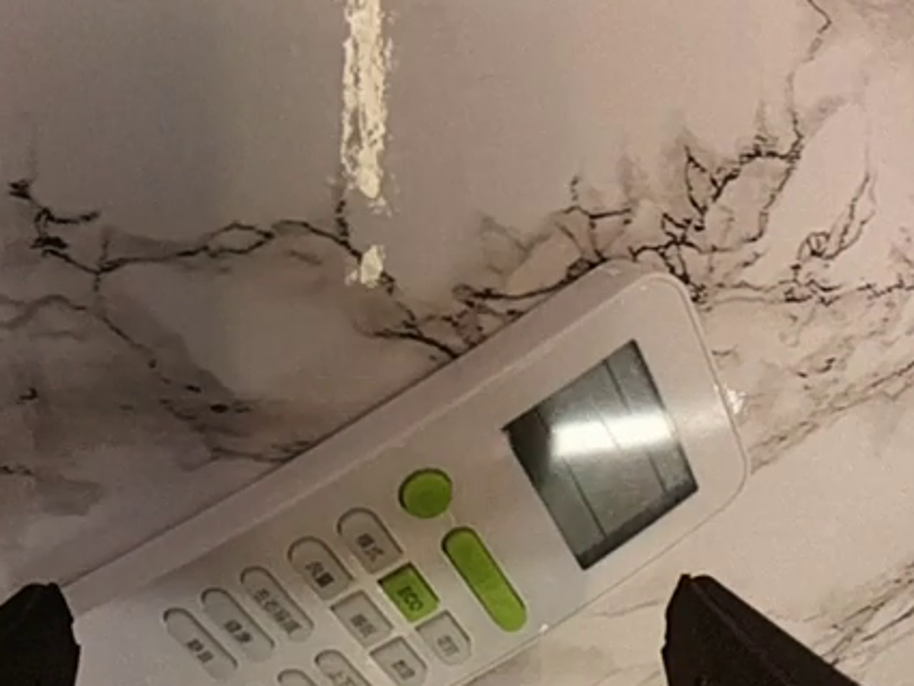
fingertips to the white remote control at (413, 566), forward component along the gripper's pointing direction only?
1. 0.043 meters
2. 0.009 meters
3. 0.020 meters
3
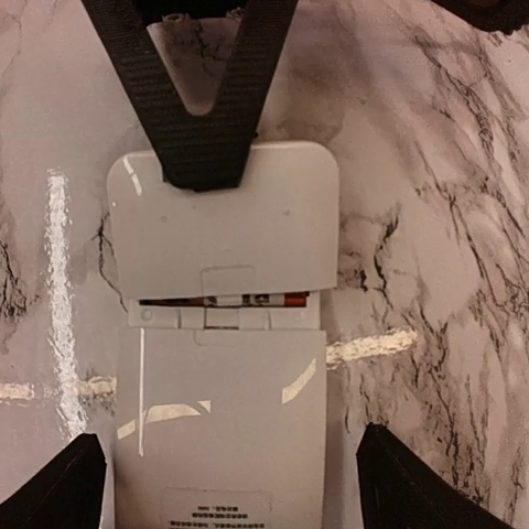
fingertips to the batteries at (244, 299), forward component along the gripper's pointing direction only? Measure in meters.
0.021 meters.
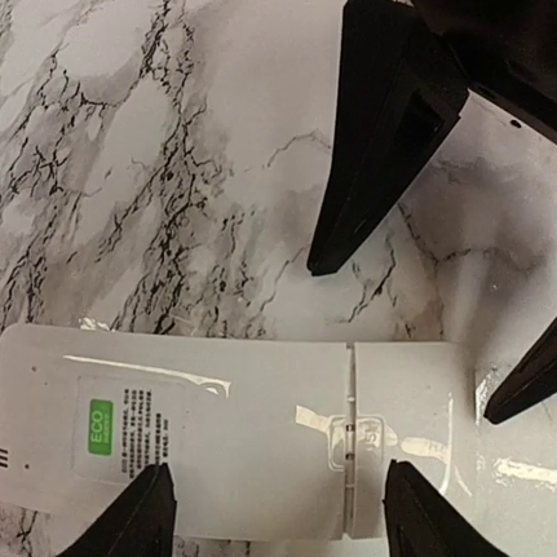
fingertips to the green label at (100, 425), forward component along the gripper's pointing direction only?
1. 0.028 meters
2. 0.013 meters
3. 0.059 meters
2
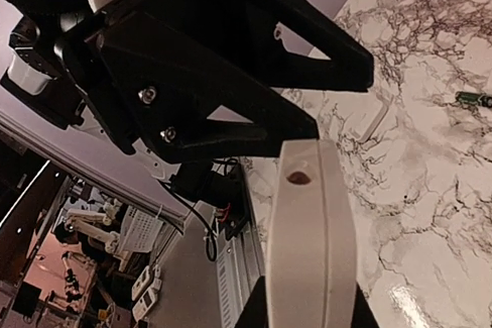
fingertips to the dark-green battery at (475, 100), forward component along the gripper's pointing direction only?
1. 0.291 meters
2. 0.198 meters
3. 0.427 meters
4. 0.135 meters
2
